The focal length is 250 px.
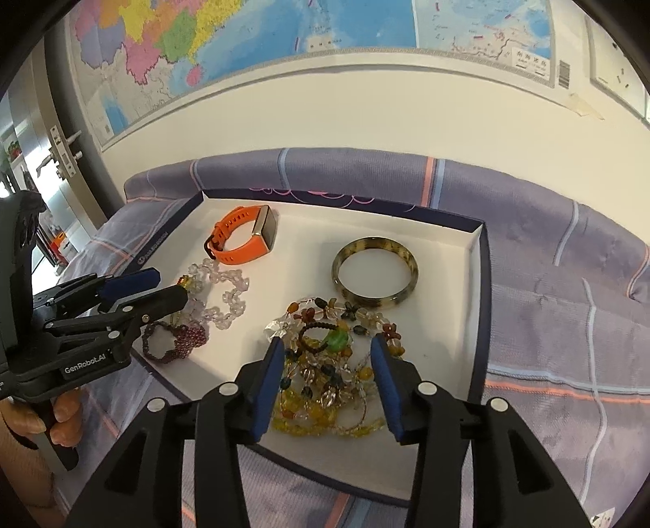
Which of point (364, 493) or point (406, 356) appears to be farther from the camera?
point (406, 356)

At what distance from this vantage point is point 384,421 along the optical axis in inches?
4.52

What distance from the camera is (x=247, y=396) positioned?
0.075m

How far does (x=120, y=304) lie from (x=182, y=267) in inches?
4.25

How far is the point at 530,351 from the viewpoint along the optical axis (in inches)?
4.70

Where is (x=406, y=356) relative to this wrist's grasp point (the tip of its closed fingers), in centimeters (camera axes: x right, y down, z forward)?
(4.6, 0.8, 0.9)

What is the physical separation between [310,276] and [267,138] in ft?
0.663

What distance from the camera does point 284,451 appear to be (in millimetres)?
112

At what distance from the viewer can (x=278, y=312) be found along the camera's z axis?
17.1 cm

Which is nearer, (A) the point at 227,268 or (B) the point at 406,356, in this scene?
(B) the point at 406,356

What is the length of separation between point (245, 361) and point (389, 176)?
208 millimetres

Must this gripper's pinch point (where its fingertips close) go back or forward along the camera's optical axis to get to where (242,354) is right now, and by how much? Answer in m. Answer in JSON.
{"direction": "forward", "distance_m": 0.024}

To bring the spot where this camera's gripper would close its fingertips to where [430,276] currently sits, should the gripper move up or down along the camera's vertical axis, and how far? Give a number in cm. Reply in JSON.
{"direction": "up", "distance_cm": 4.0}

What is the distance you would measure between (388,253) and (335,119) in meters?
0.157

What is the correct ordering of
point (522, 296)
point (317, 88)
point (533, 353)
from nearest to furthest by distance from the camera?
1. point (533, 353)
2. point (522, 296)
3. point (317, 88)

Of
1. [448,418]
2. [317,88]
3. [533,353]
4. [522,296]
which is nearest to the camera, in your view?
[448,418]

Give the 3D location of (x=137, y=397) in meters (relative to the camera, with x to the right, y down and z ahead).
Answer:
(-0.149, 0.092, 0.139)

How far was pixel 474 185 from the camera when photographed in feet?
0.638

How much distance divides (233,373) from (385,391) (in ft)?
0.340

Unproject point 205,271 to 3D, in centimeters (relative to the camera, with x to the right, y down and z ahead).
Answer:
(-10.8, -0.9, 20.6)

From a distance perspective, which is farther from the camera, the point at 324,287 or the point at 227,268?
the point at 227,268

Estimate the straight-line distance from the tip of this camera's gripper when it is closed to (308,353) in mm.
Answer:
12

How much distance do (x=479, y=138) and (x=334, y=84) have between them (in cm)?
15.1

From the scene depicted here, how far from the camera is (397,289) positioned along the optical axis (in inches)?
6.57

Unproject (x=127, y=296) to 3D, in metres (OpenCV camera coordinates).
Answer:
(-0.164, 0.013, 0.158)

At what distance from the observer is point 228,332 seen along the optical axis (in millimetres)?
165

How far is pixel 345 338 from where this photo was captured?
0.436ft
